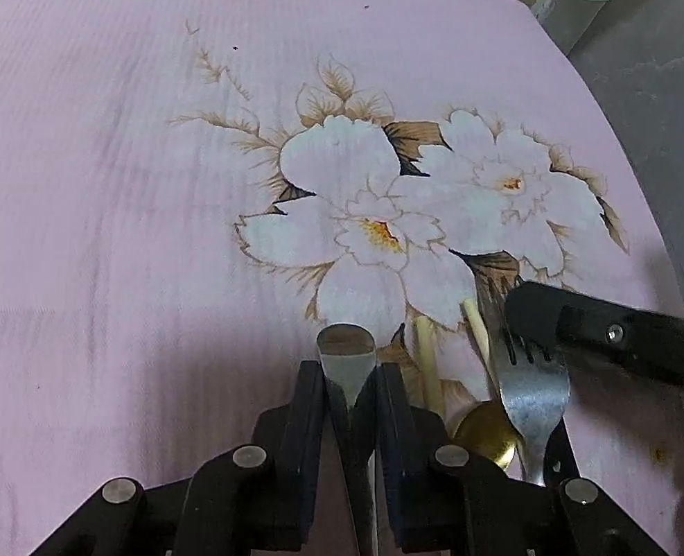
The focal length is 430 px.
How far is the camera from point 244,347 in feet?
0.41

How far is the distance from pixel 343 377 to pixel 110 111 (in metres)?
0.14

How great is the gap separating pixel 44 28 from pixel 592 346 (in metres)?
0.28

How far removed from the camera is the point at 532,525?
61mm

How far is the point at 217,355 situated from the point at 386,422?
56 mm

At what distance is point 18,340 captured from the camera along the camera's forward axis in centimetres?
10.5

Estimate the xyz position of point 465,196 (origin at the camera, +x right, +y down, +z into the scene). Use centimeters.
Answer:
(5.2, -3.4, 17.2)

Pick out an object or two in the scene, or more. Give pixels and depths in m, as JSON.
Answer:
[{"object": "gold spoon", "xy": [484, 429], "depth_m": 0.116}, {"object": "metal handle", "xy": [346, 347], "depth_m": 0.121}, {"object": "tabletop", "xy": [78, 235], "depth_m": 0.124}]

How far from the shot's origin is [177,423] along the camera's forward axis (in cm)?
10.9

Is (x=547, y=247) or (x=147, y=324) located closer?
(x=147, y=324)

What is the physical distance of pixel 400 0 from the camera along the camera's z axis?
0.753 feet

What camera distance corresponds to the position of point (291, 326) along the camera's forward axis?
0.13 meters

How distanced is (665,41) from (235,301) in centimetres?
67.2

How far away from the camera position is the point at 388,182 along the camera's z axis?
0.543ft

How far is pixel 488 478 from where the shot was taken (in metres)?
0.07

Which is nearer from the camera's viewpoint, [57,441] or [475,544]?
[475,544]

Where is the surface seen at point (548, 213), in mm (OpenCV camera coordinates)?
(95, -29, 180)
